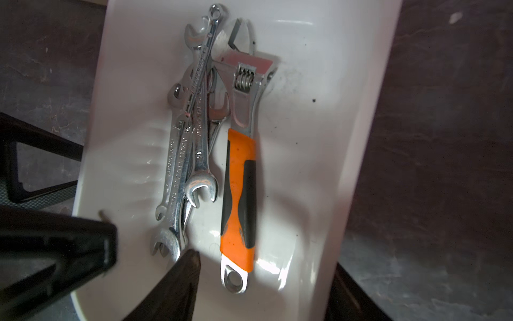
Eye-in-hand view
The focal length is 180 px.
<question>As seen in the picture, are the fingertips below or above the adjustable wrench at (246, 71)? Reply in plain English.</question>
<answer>The fingertips appear below the adjustable wrench at (246, 71) in the picture.</answer>
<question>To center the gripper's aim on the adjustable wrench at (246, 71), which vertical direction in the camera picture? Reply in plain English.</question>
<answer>Up, toward the adjustable wrench at (246, 71).</answer>
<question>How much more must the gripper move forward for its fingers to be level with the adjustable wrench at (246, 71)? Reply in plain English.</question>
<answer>Looks like 0.089 m.</answer>
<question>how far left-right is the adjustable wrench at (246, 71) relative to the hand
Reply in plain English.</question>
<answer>It comes to 0.007 m to the left.</answer>
